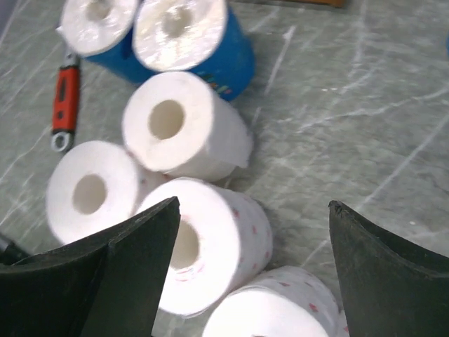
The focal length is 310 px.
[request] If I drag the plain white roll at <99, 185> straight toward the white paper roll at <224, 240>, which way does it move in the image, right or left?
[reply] Right.
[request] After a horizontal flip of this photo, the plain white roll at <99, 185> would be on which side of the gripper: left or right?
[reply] Right.
